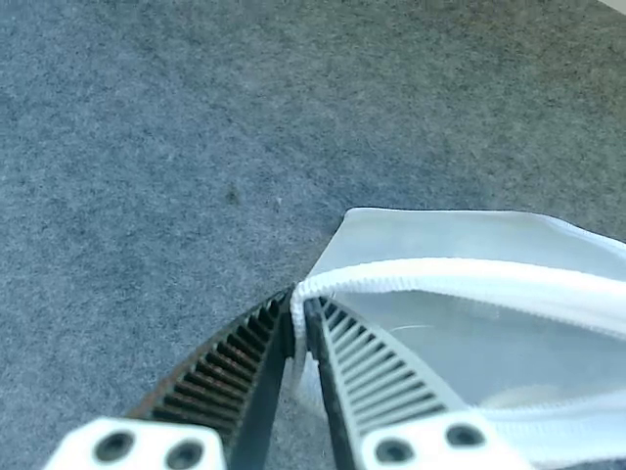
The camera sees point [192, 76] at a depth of 362 mm.
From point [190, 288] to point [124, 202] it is 83 mm.
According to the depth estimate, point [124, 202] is 320 mm from the camera.
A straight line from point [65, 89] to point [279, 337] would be 334 mm long.
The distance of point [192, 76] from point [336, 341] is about 314 mm.
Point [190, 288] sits 298 mm from the camera.
